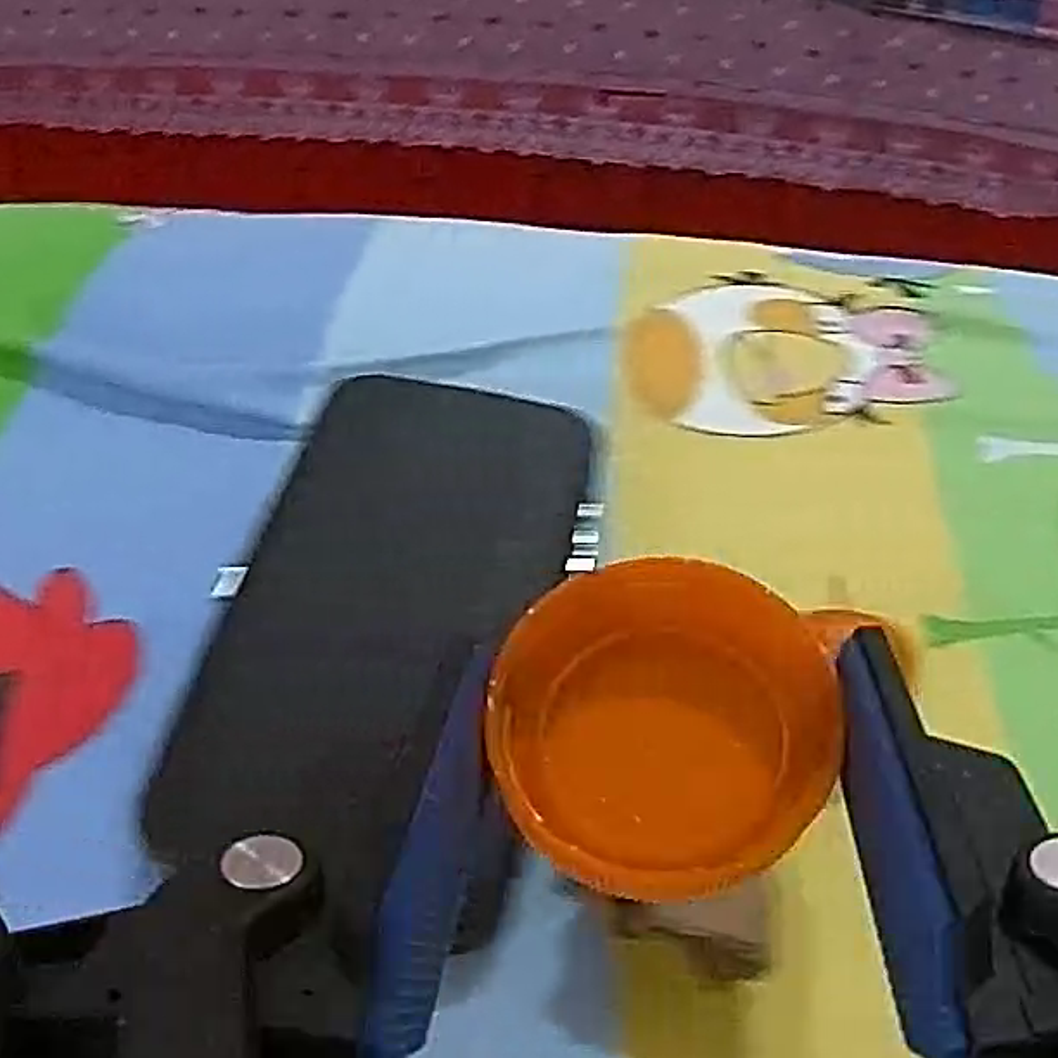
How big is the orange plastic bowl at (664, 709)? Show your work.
Physical size: about 3.8 cm
Edges: (506, 805), (820, 648)
Size in pixels = sqrt((820 - 506)^2 + (805 - 648)^2) = 351 px
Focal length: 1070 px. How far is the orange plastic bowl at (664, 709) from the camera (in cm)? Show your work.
Depth = focal length * physical size / size in pixels = 1070 * 3.8 / 351 = 11.6 cm
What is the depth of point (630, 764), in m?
0.112
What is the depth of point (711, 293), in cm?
36.1
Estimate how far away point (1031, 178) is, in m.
1.035
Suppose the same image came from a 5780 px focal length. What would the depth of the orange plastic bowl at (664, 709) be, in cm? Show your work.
Depth = focal length * physical size / size in pixels = 5780 * 3.8 / 351 = 62.6 cm
